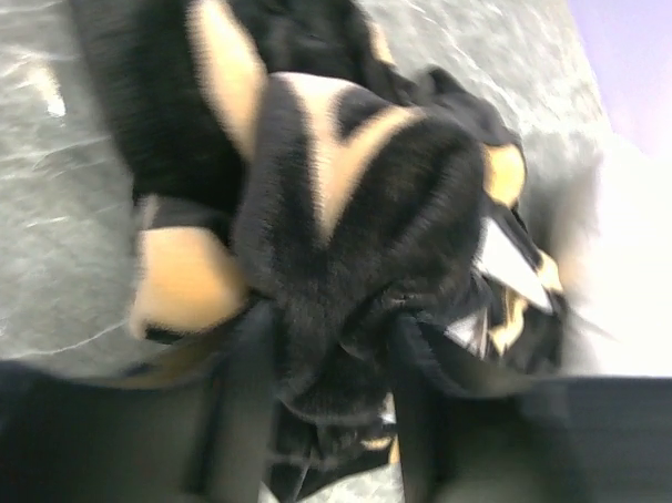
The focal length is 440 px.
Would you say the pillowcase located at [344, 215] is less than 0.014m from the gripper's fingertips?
no

